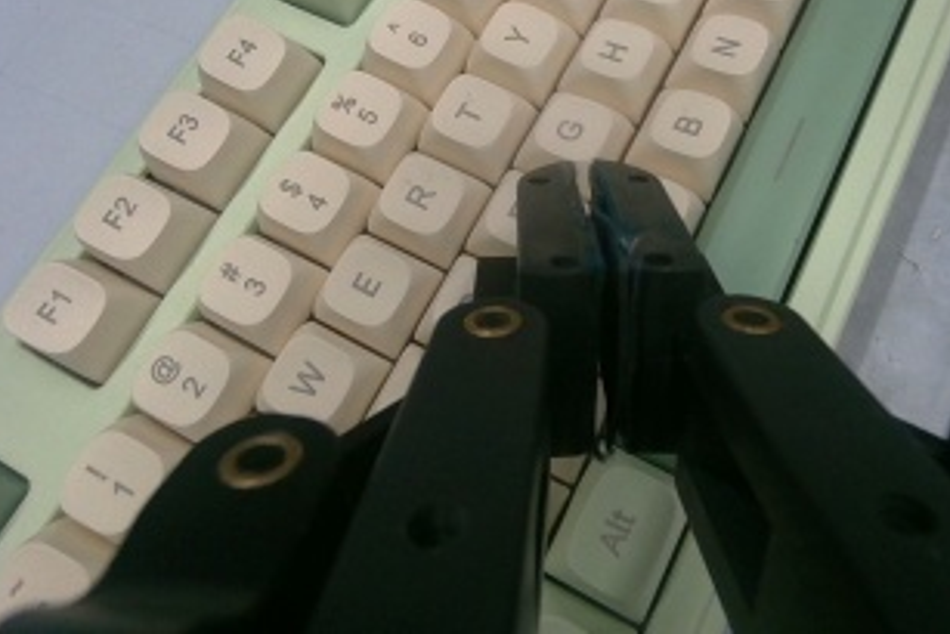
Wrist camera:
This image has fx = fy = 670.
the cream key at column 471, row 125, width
1.6 centimetres
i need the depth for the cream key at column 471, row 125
12.6 centimetres
